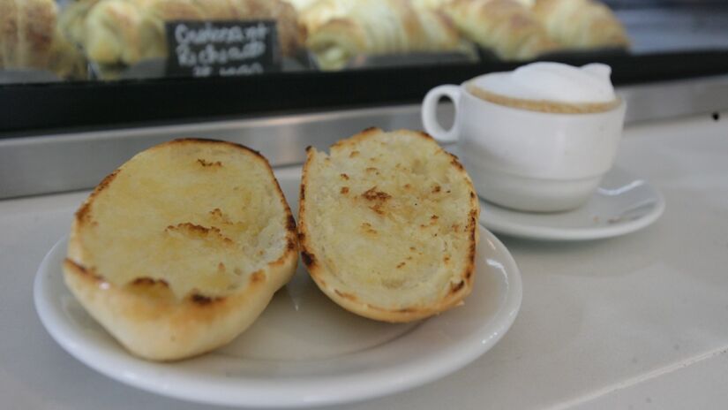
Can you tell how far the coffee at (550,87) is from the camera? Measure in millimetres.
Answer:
Approximately 489 mm.
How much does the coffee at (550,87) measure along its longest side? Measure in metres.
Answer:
0.082 m, roughly.
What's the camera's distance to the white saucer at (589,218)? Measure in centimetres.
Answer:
Approximately 50.8 cm.
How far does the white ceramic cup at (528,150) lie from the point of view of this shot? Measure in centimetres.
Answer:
Maybe 49.2 cm.
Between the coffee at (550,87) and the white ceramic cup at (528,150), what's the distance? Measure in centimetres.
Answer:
I'd say 3.6 cm.
